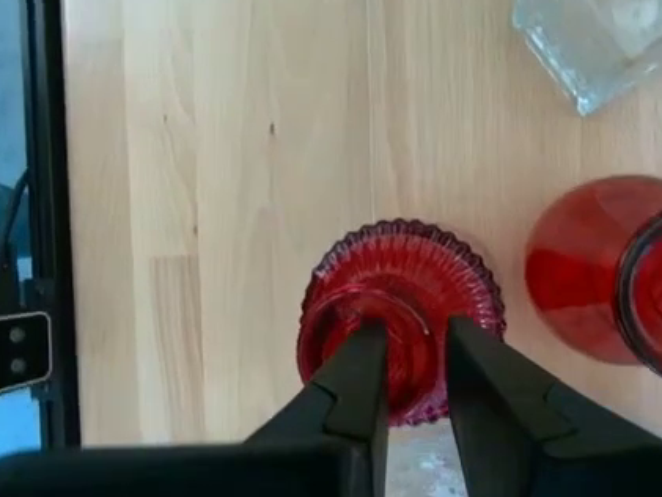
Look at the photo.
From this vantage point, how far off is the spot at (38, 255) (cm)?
about 34.0 centimeters

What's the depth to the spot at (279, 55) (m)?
about 0.288 meters

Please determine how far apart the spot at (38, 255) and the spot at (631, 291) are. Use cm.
about 34.5 centimeters

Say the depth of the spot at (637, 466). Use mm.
about 40 millimeters

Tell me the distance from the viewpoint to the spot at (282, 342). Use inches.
about 11.5 inches

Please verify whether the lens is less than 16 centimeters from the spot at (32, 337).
nope

